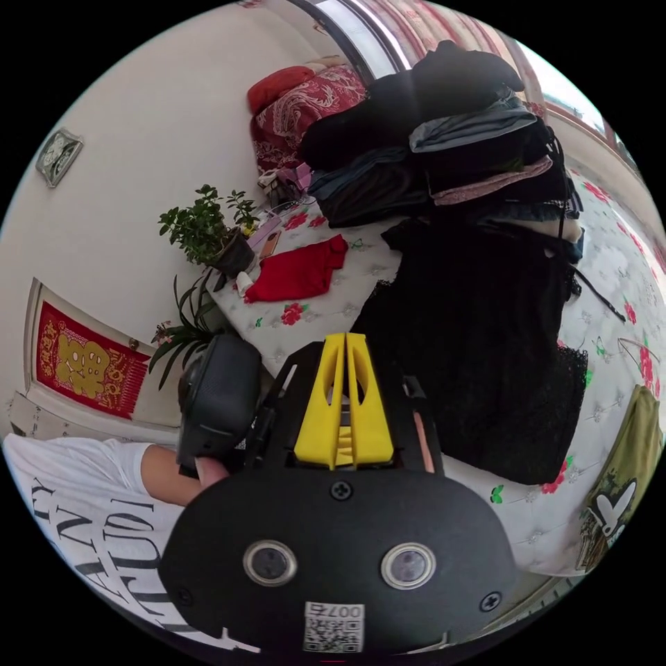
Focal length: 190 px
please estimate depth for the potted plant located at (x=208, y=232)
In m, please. 0.577
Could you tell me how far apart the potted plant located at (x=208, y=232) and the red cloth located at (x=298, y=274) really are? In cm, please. 40.3
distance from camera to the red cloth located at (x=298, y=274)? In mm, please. 594
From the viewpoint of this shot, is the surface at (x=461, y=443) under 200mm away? No.
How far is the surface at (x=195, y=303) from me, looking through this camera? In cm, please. 100.8
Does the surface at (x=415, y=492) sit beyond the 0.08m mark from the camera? No.
